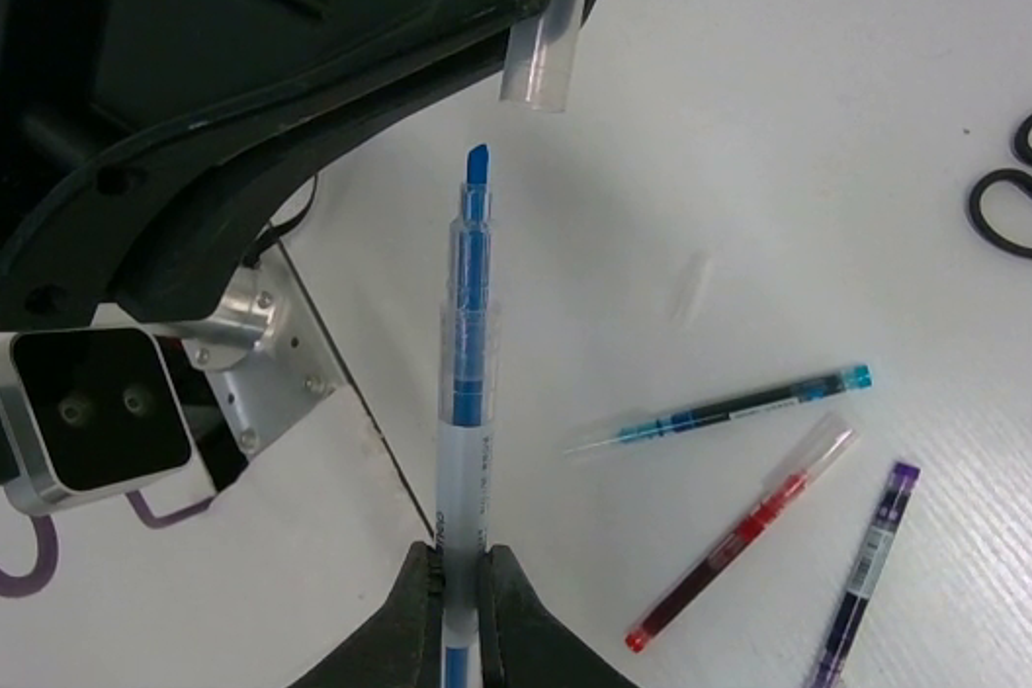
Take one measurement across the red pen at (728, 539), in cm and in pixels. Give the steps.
Actual span ≈ 14.0 cm
Opposite edges: (625, 643), (845, 423)
Span in pixels = √((845 - 625)² + (643 - 423)²) = 311 px
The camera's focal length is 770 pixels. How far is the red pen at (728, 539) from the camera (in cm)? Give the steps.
Depth = focal length × actual span / span in pixels = 770 × 14.0 / 311 = 34.7 cm
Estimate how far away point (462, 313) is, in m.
0.126
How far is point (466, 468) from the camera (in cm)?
13.6
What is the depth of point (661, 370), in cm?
36.4
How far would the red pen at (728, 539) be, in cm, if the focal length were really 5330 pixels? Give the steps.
Depth = focal length × actual span / span in pixels = 5330 × 14.0 / 311 = 239.9 cm
